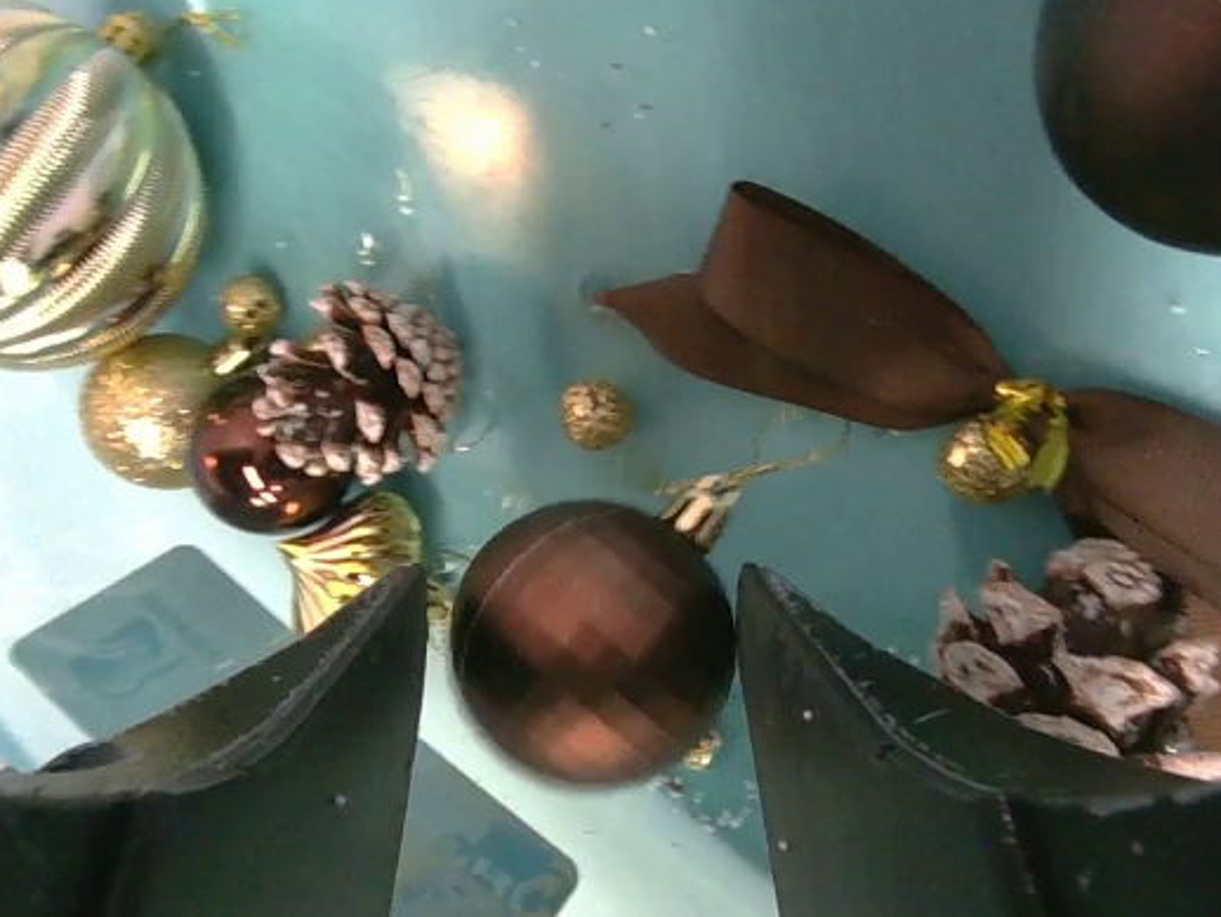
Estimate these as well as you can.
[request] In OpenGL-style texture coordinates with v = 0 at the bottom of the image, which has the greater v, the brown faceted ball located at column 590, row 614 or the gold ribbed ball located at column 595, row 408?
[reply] the gold ribbed ball
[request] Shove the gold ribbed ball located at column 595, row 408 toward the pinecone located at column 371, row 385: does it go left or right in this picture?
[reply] left
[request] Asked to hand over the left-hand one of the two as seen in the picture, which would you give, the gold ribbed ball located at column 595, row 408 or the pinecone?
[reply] the pinecone
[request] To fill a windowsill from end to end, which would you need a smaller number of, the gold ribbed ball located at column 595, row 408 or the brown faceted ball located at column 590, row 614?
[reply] the brown faceted ball
